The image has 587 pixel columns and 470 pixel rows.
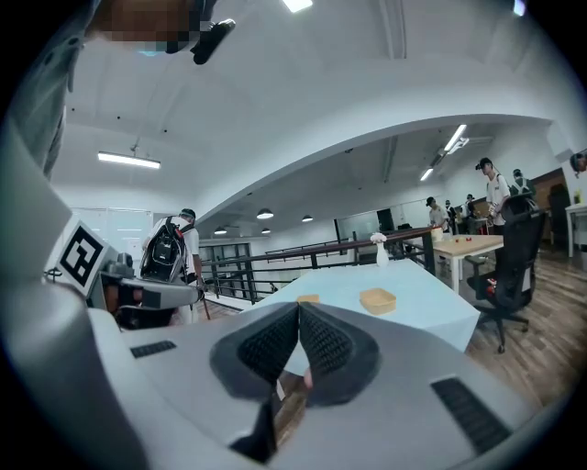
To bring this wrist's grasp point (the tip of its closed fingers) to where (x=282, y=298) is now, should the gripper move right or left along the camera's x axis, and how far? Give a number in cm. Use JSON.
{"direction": "left", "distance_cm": 9.5}

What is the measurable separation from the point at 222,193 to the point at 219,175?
19.49 inches

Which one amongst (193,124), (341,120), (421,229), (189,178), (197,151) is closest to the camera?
(421,229)

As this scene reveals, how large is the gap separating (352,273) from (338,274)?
11.7 cm

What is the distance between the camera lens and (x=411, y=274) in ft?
2.264

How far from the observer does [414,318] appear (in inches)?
13.12

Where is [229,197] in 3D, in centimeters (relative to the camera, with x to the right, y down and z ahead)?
(-130.4, -67.0, 241.0)

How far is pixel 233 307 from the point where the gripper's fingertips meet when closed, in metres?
2.879

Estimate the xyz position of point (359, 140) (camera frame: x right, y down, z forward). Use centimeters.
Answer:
(71.8, -108.7, 137.6)

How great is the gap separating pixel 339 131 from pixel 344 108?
0.401m

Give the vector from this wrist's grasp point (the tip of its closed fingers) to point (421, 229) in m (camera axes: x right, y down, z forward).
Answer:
(1.198, -0.086, 0.982)

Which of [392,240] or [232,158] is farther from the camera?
[232,158]

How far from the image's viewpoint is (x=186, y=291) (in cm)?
14.0

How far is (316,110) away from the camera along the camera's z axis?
1.582 meters

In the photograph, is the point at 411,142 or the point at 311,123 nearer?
the point at 311,123

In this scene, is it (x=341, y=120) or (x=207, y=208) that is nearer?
(x=341, y=120)

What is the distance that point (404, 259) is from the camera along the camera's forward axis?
1.048 meters

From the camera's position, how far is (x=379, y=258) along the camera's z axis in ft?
3.477

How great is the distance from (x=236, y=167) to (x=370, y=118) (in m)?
2.328

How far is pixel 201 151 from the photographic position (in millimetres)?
2662

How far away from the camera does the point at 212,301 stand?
2783mm

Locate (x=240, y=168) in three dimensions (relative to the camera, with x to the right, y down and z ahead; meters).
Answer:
(-1.069, -1.193, 2.301)

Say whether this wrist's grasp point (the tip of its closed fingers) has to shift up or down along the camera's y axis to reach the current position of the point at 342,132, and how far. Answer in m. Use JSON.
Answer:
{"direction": "up", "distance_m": 1.252}

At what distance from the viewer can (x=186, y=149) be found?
2.418 metres

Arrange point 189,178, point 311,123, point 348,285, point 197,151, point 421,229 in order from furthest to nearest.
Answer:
1. point 189,178
2. point 197,151
3. point 311,123
4. point 421,229
5. point 348,285

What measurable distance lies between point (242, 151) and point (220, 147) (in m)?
0.925

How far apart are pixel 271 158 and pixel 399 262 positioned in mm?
2094
